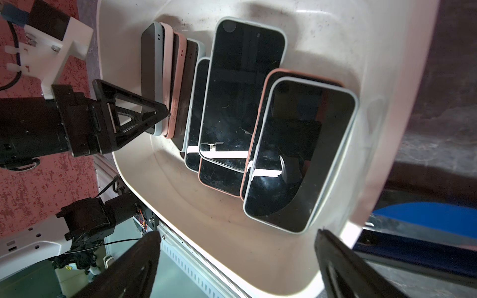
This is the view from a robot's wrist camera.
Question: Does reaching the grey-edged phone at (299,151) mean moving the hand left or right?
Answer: right

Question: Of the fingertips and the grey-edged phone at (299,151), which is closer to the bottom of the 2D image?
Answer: the fingertips

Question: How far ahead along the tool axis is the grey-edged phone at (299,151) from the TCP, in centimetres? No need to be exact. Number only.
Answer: 8

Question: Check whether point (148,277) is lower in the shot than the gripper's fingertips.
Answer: yes

